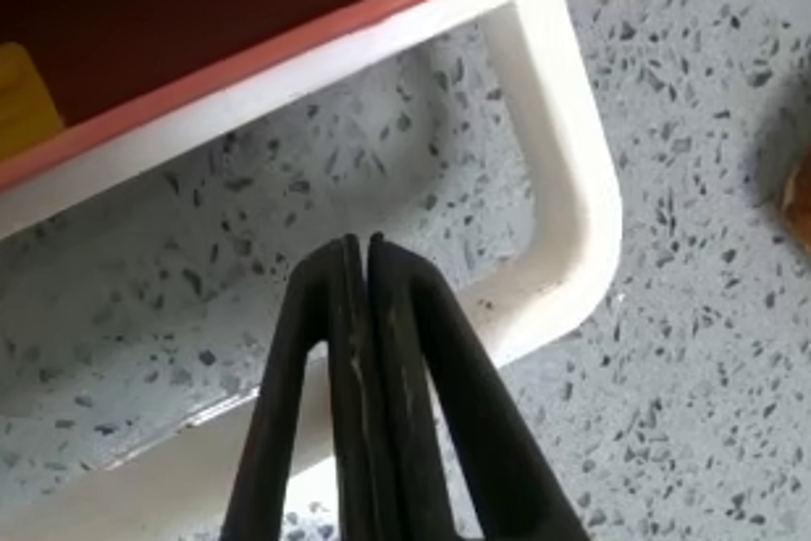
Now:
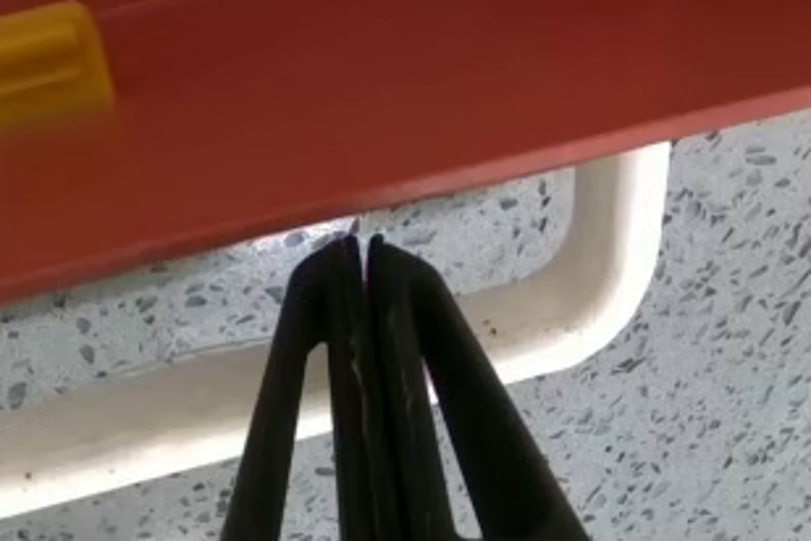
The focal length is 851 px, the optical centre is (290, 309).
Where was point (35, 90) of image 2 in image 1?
moved
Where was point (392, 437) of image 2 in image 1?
on the gripper
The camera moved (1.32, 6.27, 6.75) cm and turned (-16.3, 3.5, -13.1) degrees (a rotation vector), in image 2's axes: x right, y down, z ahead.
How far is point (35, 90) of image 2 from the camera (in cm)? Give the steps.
Same point in image 1: it moved, so can't triangulate
Depth: about 9.5 cm
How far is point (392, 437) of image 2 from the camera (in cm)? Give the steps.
Same point in image 1: it moves with the camera, so can't triangulate
Depth: about 8.8 cm
